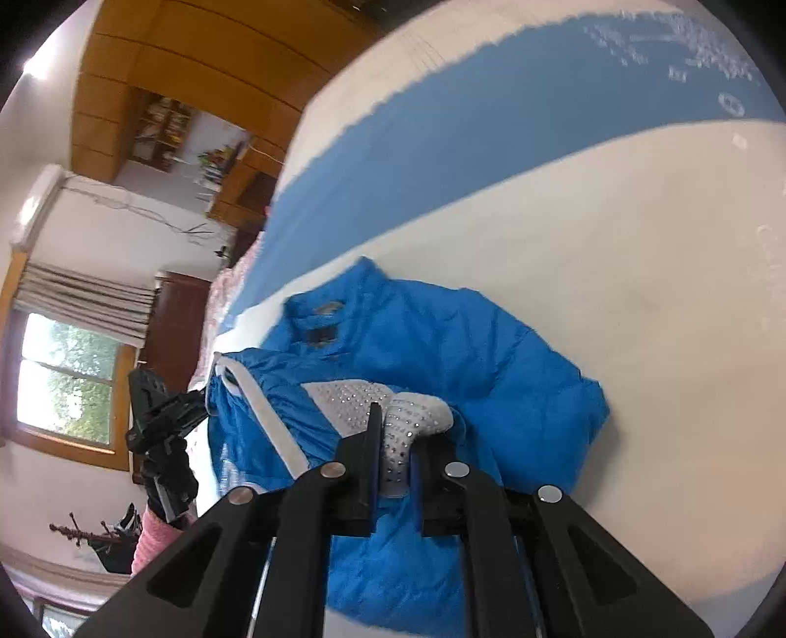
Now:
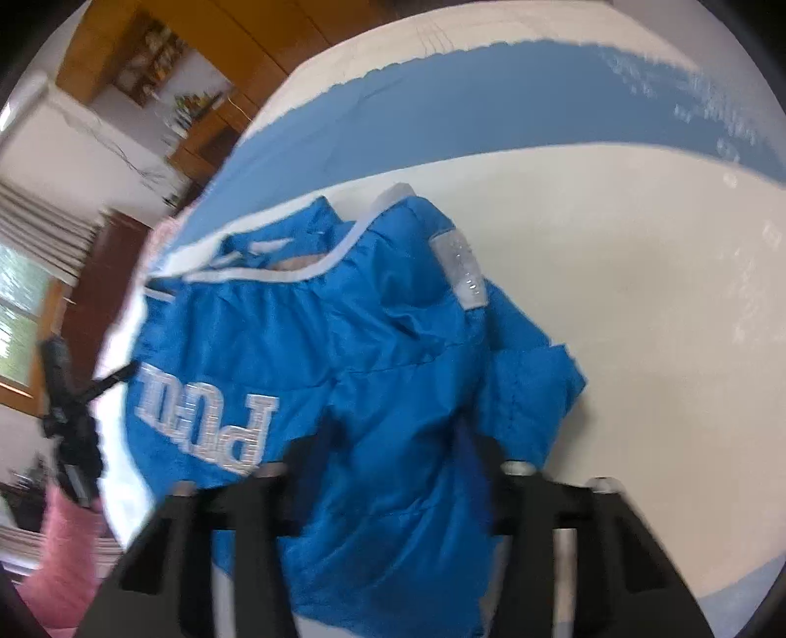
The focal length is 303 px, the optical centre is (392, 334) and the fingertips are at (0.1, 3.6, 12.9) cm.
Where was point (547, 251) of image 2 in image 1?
[572, 280]
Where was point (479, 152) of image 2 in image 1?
[493, 182]
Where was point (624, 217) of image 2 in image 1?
[643, 224]
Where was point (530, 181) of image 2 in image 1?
[546, 206]
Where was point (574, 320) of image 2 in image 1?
[604, 342]
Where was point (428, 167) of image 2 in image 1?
[449, 209]
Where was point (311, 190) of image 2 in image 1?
[353, 247]
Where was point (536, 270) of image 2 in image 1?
[564, 303]
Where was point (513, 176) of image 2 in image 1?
[529, 204]
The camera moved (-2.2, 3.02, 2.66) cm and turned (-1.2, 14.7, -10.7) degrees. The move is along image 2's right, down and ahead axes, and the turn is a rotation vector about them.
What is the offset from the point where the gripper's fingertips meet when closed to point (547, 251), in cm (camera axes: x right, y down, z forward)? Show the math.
In image 1: (572, 280)
Lens distortion: too large to triangulate
Depth by eye: about 16.2 cm
Right of the camera: about 9.4 cm
Down from the camera: about -5.1 cm
From the fingertips = (right, down, depth) - fingertips = (9.4, -5.1, 16.2) - (0.1, 3.6, 12.9) = (9.3, -8.7, 3.3) cm
Between the fingers? no
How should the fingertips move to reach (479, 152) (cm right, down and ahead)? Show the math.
In image 1: (493, 182)
Lens distortion: too large to triangulate
Depth by eye: about 20.7 cm
Right of the camera: about 7.1 cm
Down from the camera: about -14.9 cm
From the fingertips = (right, down, depth) - fingertips = (7.1, -14.9, 20.7) - (0.1, 3.6, 12.9) = (7.0, -18.5, 7.8) cm
Between the fingers? no
